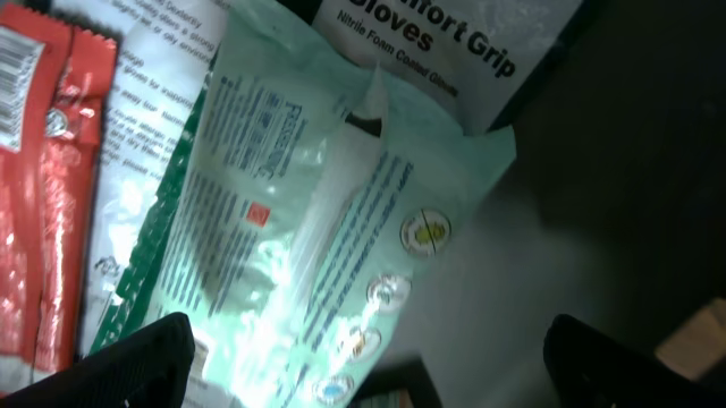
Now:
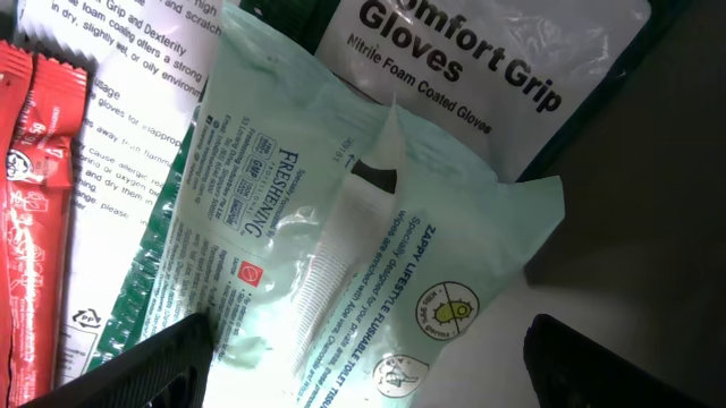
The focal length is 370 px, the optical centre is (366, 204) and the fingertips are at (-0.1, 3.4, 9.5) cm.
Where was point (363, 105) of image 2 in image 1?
[352, 68]
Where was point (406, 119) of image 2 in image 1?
[388, 79]
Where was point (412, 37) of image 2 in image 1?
[391, 13]
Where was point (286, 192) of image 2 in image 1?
[293, 138]
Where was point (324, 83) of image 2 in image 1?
[320, 49]
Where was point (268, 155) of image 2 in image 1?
[276, 108]
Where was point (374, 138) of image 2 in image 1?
[363, 94]
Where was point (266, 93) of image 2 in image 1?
[270, 57]
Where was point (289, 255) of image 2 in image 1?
[294, 194]
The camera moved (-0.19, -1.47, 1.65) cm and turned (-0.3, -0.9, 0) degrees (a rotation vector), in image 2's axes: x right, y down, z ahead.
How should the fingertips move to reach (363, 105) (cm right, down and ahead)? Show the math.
In image 1: (352, 68)
Lens distortion: small
Corrected for the turn = (352, 68) rotated by (0.3, 0.9, 0) degrees = (358, 66)
Parallax in y = 66 - 105 = -39 px
Pixels from centre = 66 - 204 = -138 px
Depth = (focal length · move down - pixels from centre · move ahead) / parallax = (370 · (-1.47) - (-138) · 1.65) / (-39) = (-543.9 - (-227.7)) / (-39) = -316.2 / (-39) = 8.1 cm
Right of the camera = (x - centre x) · depth / focal length = (363 - 366) · 8.1 / 370 = -0.1 cm
Down from the camera = (y - centre y) · depth / focal length = (105 - 204) · 8.1 / 370 = -2.2 cm
From the fingertips = (right, down, depth) - fingertips = (-0.1, -2.2, 8.1) - (-0.1, 3.4, 9.5) = (0.0, -5.6, -1.4) cm
Between the fingers? no
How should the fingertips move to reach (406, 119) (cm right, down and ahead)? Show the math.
In image 1: (388, 79)
Lens distortion: small
Corrected for the turn = (388, 79) rotated by (0.3, 0.9, 0) degrees = (394, 77)
Parallax in y = 77 - 119 = -42 px
Pixels from centre = 77 - 204 = -127 px
Depth = (focal length · move down - pixels from centre · move ahead) / parallax = (370 · (-1.47) - (-127) · 1.65) / (-42) = (-543.9 - (-209.55)) / (-42) = -334.35 / (-42) = 8.0 cm
Right of the camera = (x - centre x) · depth / focal length = (406 - 366) · 8.0 / 370 = 0.9 cm
Down from the camera = (y - centre y) · depth / focal length = (119 - 204) · 8.0 / 370 = -1.8 cm
From the fingertips = (right, down, depth) - fingertips = (0.9, -1.8, 8.0) - (-0.1, 3.4, 9.5) = (1.0, -5.2, -1.5) cm
Between the fingers? no
